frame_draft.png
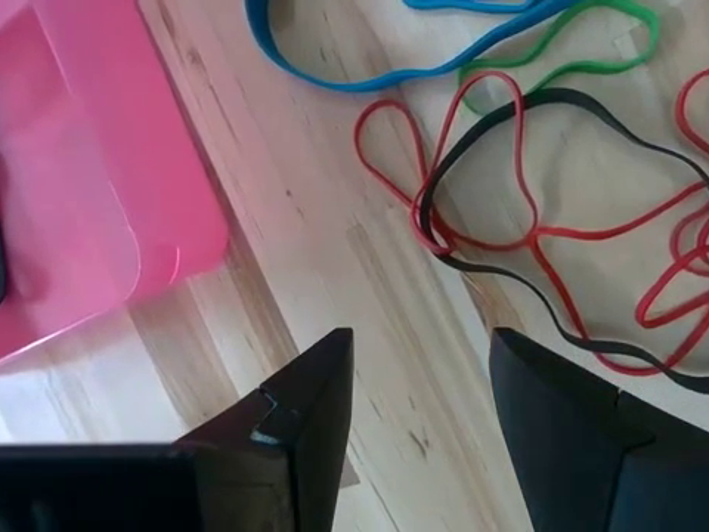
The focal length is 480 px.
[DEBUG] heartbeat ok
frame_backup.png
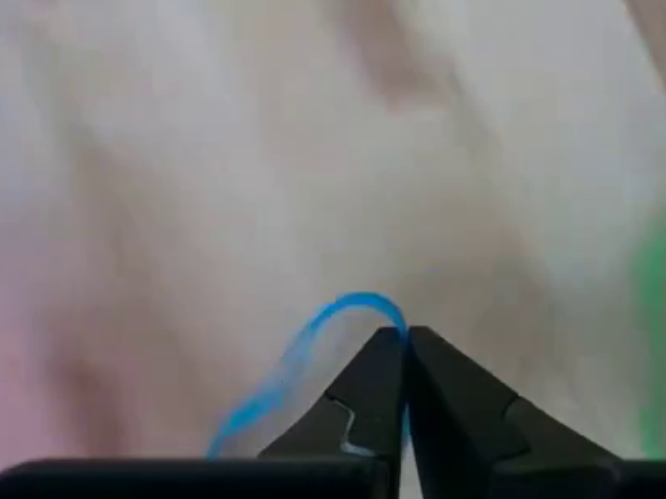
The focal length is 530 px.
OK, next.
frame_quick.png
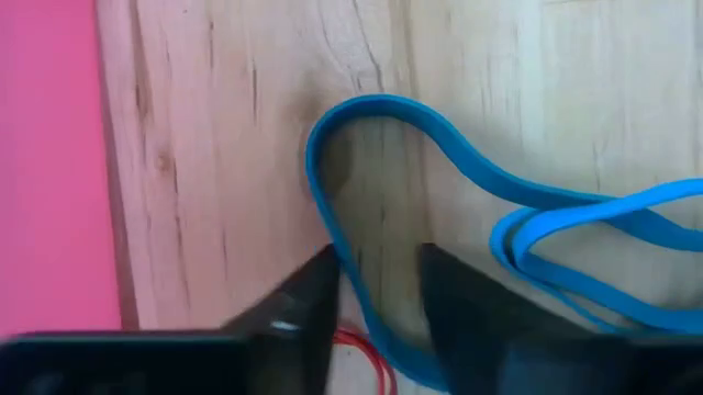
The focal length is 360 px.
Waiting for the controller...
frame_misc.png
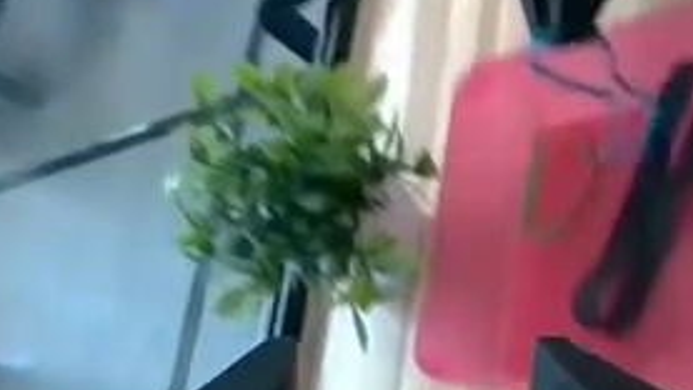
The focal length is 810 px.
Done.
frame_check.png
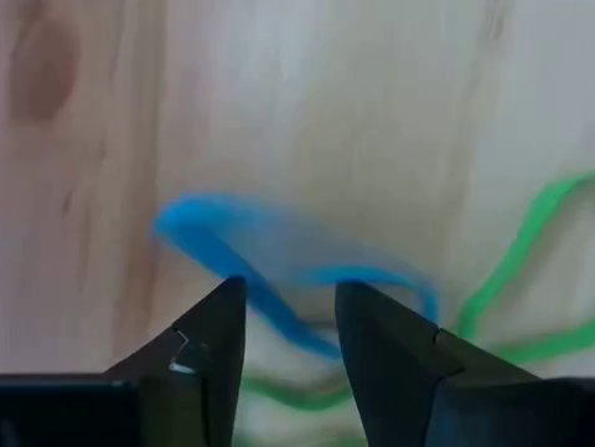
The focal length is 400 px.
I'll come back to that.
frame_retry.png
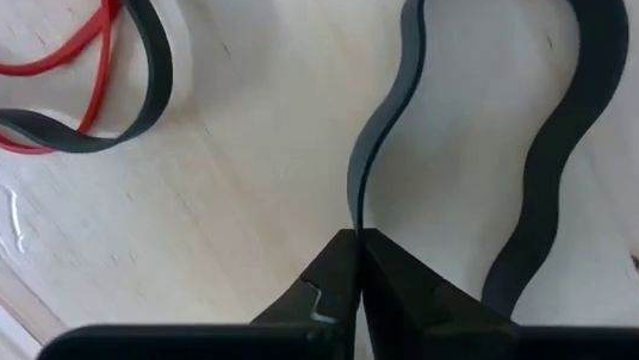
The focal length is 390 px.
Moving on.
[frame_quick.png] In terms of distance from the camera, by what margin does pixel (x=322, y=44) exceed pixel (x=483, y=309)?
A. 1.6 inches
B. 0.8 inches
A
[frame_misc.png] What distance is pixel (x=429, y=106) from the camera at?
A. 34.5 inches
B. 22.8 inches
B
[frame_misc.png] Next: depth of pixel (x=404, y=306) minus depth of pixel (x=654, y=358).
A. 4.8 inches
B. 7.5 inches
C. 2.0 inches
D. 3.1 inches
A
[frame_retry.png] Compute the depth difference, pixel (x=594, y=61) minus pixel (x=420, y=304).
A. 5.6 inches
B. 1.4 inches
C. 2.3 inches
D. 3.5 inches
B
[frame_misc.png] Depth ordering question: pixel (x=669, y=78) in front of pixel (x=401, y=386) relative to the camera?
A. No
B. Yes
B
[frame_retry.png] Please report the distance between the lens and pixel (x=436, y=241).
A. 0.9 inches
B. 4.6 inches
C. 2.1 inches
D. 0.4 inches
B
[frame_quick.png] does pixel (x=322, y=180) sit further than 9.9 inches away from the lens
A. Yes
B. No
B
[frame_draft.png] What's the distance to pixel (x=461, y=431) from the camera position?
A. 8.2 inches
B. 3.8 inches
A
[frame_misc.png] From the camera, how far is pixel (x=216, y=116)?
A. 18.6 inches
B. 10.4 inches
A
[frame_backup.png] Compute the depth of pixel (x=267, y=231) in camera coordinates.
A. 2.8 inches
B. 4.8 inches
B
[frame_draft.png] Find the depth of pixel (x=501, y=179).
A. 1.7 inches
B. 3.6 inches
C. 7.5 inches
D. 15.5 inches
C
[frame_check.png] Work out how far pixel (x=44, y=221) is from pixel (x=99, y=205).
0.6 inches
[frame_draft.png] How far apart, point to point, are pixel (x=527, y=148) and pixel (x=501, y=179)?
0.6 inches
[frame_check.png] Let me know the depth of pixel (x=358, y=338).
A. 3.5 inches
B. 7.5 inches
A
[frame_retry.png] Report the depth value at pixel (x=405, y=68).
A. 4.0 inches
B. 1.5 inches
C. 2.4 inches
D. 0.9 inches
A
